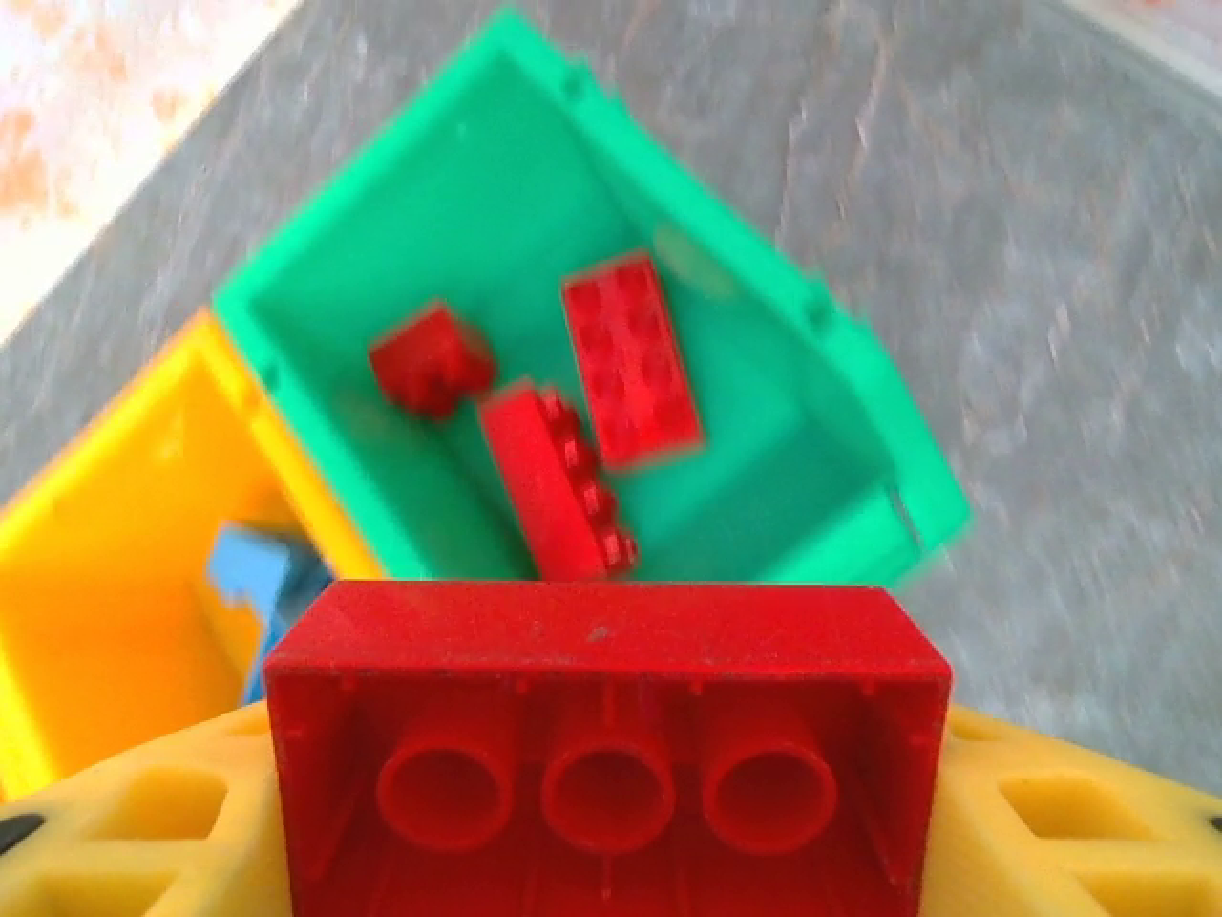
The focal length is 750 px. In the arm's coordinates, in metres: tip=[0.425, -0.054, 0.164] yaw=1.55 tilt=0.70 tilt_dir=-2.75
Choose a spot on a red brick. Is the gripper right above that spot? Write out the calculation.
Red brick: pixel (608, 736)
Where the gripper would land: (622, 733)
Offset right in the image ≈ 0.010 m
Offset up in the image ≈ 0.006 m
Image right, in the arm's axes = (cos(yaw), sin(yaw)) = (cos(1.55), sin(1.55)) = (0.021, 1.000)
Image up, in the arm's axes = (-sin(yaw), cos(yaw)) = (-1.000, 0.021)
Move = offset right × image right + offset up × image up = 0.010 × (0.021, 1.000) + 0.006 × (-1.000, 0.021) = (-0.006, 0.010) m
New position = tip + move = (0.425, -0.054) + (-0.006, 0.010) = (0.419, -0.044) m
Length of the move = √((-0.006)² + 0.010²) = 0.012 m
Lined up (within 0.02 m)? 0.012 < 0.02, so yes
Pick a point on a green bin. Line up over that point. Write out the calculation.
Green bin: pixel (764, 470)
Where the gripper would land: (622, 733)
Offset right in the image ≈ -0.001 m
Offset up in the image ≈ 0.054 m
Image right, in the arm's axes = (cos(yaw), sin(yaw)) = (cos(1.55), sin(1.55)) = (0.021, 1.000)
Image up, in the arm's axes = (-sin(yaw), cos(yaw)) = (-1.000, 0.021)
Move = offset right × image right + offset up × image up = -0.001 × (0.021, 1.000) + 0.054 × (-1.000, 0.021) = (-0.054, 0.000) m
New position = tip + move = (0.425, -0.054) + (-0.054, 0.000) = (0.371, -0.054) m
Length of the move = √((-0.054)² + 0.000²) = 0.054 m
Already lined up (within 0.02 m)? 0.054 ≥ 0.02, so no
